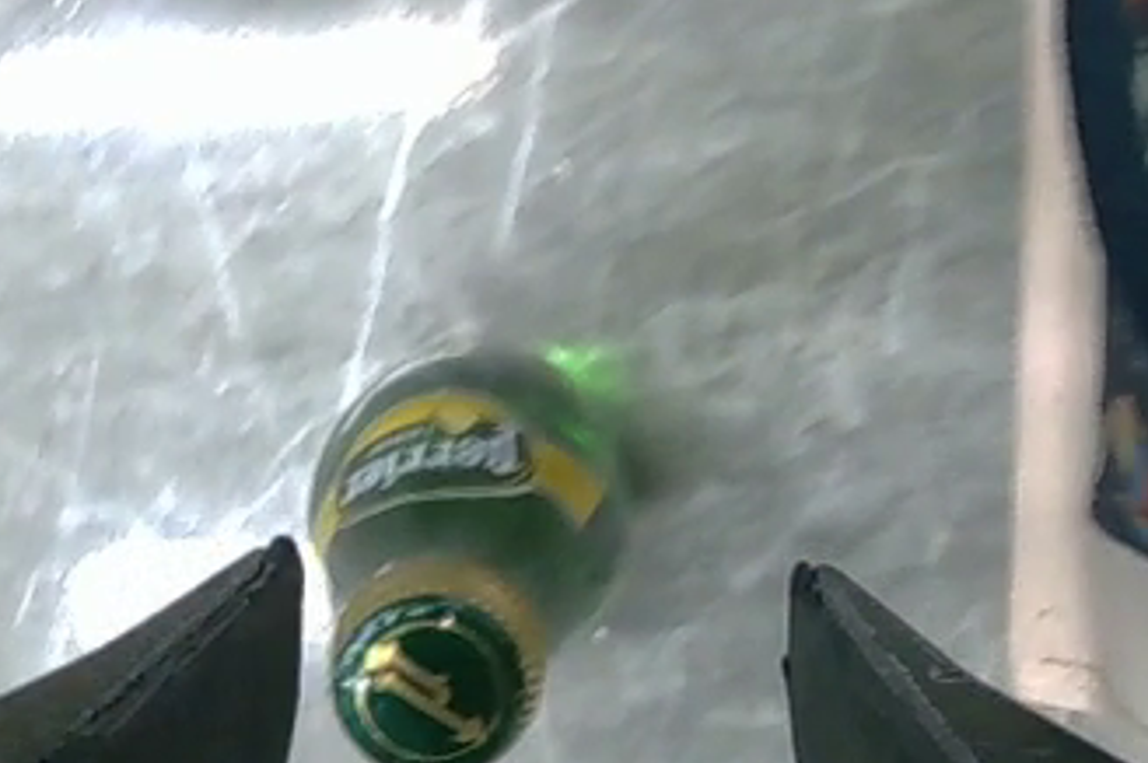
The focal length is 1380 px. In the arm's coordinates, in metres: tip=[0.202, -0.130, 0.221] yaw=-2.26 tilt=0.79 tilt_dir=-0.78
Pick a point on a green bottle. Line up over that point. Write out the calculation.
Green bottle: pixel (467, 519)
Spot straight below the gripper: (521, 484)
Gap right in the picture ≈ -0.009 m
Gap up in the picture ≈ -0.003 m
Picture right, in the arm's axes = (cos(yaw), sin(yaw)) = (cos(-2.26), sin(-2.26)) = (-0.636, -0.772)
Picture up, in the arm's axes = (-sin(yaw), cos(yaw)) = (0.772, -0.636)
Move = gap right * picture right + gap up * picture up = -0.009 * (-0.636, -0.772) + (-0.003) * (0.772, -0.636) = (0.003, 0.009) m
New position = tip + move = (0.202, -0.130) + (0.003, 0.009) = (0.205, -0.121) m
Length of the move = sqrt(0.003^2 + 0.009^2) = 0.009 m
Lined up before moving (within 0.02 m)? 0.009 < 0.02, so yes
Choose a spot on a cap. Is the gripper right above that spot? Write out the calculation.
Cap: pixel (435, 670)
Spot straight below the gripper: (521, 484)
Gap right in the picture ≈ -0.013 m
Gap up in the picture ≈ -0.016 m
Picture right, in the arm's axes = (cos(yaw), sin(yaw)) = (cos(-2.26), sin(-2.26)) = (-0.636, -0.772)
Picture up, in the arm's axes = (-sin(yaw), cos(yaw)) = (0.772, -0.636)
Move = gap right * picture right + gap up * picture up = -0.013 * (-0.636, -0.772) + (-0.016) * (0.772, -0.636) = (-0.004, 0.020) m
New position = tip + move = (0.202, -0.130) + (-0.004, 0.020) = (0.198, -0.110) m
Length of the move = sqrt((-0.004)^2 + 0.020^2) = 0.02040 m
Lined up (within 0.02 m)? 0.02040 >= 0.02, so no
